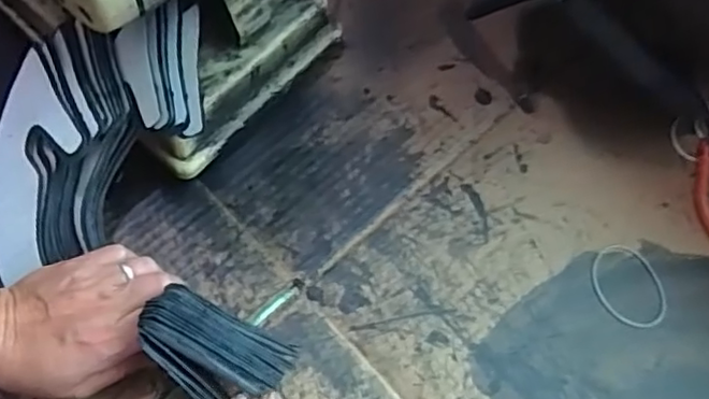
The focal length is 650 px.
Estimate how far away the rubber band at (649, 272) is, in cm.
45.7
